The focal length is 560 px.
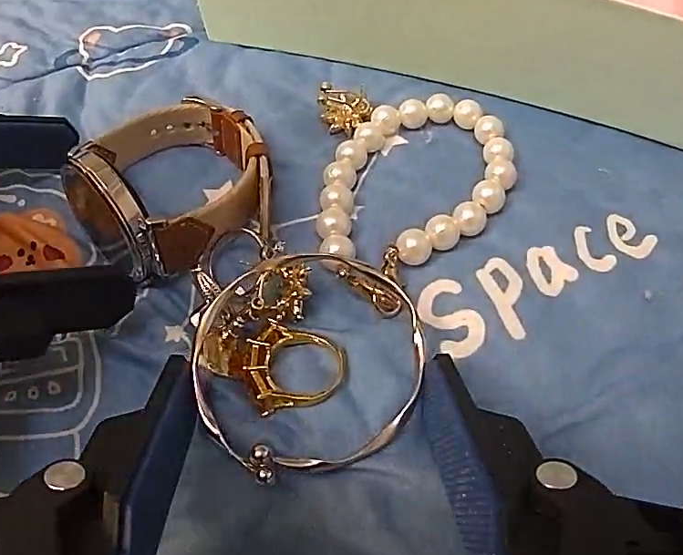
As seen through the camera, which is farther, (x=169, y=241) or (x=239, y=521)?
(x=169, y=241)

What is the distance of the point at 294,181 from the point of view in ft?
0.55

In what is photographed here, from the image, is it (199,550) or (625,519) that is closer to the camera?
(625,519)

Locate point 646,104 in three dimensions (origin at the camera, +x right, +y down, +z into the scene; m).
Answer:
(0.101, -0.054, 0.158)

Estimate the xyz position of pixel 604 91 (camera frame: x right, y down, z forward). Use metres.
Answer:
(0.087, -0.059, 0.162)

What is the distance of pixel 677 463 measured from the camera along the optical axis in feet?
0.37

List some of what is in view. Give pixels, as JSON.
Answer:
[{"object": "silver bangle", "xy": [310, 361]}, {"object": "pearl bracelet", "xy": [419, 169]}]

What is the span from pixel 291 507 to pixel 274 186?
3.72 inches

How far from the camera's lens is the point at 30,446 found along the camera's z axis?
118 mm

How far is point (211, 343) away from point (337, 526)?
0.176ft

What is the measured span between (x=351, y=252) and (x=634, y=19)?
0.11 metres

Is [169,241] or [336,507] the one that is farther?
[169,241]

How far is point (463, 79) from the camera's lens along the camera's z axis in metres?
0.18

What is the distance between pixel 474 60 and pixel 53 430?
0.17m

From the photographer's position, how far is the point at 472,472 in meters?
0.09

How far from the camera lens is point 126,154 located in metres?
0.17

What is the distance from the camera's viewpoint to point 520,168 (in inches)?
6.49

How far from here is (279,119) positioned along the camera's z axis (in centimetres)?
18.4
